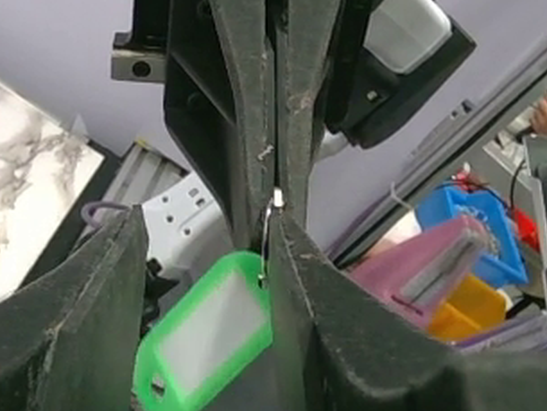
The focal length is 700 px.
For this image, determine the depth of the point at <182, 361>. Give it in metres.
Roughly 0.154 m.

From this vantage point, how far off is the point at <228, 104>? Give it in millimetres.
Roughly 184 mm.

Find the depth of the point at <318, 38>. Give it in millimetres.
Roughly 171 mm.

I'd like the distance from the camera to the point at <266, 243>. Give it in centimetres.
Roughly 15.8 cm.

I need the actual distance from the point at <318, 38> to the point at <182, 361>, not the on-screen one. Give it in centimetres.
Roughly 8.2 cm.

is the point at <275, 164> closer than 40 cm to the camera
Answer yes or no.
Yes.

